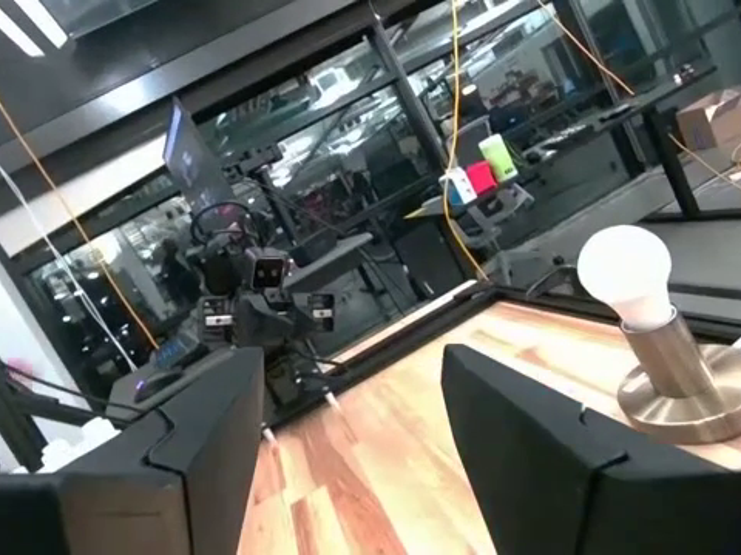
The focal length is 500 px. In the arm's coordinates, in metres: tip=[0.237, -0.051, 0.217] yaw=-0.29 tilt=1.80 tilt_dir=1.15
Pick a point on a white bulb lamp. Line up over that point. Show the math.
White bulb lamp: at (697, 395)
Going straight down, the gripper lands: below the picture
Error right in the picture ≈ 0.192 m
Error up in the picture ≈ 0.242 m
Picture right, in the arm's axes = (cos(yaw), sin(yaw)) = (cos(-0.29), sin(-0.29)) = (0.958, -0.286)
Picture up, in the arm's axes = (-sin(yaw), cos(yaw)) = (0.286, 0.958)
Move = error right × picture right + error up × picture up = 0.192 × (0.958, -0.286) + 0.242 × (0.286, 0.958) = (0.253, 0.177) m
Target = tip + move = (0.237, -0.051) + (0.253, 0.177) = (0.490, 0.126) m
Length of the move = √(0.253² + 0.177²) = 0.309 m
Lined up before the move (within 0.02 m)? 0.309 ≥ 0.02, so no
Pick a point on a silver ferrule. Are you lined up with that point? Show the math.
Silver ferrule: at (666, 347)
Going straight down, the gripper lands: below the picture
Error right in the picture ≈ 0.188 m
Error up in the picture ≈ 0.245 m
Picture right, in the arm's axes = (cos(yaw), sin(yaw)) = (cos(-0.29), sin(-0.29)) = (0.958, -0.286)
Picture up, in the arm's axes = (-sin(yaw), cos(yaw)) = (0.286, 0.958)
Move = error right × picture right + error up × picture up = 0.188 × (0.958, -0.286) + 0.245 × (0.286, 0.958) = (0.250, 0.181) m
Target = tip + move = (0.237, -0.051) + (0.250, 0.181) = (0.487, 0.130) m
Length of the move = √(0.250² + 0.181²) = 0.309 m
Lined up (within 0.02 m)? 0.309 ≥ 0.02, so no
